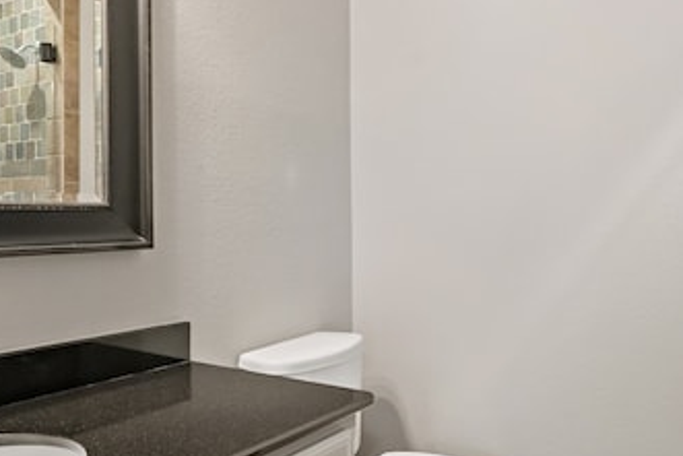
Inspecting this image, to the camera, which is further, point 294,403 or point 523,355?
point 523,355

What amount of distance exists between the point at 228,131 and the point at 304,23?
51 centimetres

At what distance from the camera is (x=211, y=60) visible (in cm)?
171

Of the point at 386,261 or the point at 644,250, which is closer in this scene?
the point at 644,250

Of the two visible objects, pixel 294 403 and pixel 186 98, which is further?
pixel 186 98

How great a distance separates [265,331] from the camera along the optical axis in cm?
187

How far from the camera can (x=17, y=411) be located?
4.00 ft

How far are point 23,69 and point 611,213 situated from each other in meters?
1.45

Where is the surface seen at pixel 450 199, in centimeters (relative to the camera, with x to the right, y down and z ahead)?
(35, -9, 205)

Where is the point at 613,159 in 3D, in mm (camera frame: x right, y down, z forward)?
(748, -187, 1755)

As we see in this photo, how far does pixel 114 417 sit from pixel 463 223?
121 centimetres

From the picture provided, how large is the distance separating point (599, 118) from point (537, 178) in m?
0.24

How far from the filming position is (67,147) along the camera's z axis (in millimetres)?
1385

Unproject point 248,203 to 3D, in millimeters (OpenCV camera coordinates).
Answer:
(-250, -68, 1818)

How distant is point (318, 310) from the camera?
6.89 feet

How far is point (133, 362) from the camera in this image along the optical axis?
1.49 metres

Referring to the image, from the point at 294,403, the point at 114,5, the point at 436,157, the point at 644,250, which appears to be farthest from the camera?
the point at 436,157

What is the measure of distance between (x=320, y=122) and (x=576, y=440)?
4.03 ft

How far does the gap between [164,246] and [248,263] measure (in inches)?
11.7

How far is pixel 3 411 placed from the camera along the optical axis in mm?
1216

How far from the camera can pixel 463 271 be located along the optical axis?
79.8 inches

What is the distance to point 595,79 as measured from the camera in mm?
1781

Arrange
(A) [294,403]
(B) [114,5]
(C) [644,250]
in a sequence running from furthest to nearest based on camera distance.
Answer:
(C) [644,250] > (B) [114,5] > (A) [294,403]
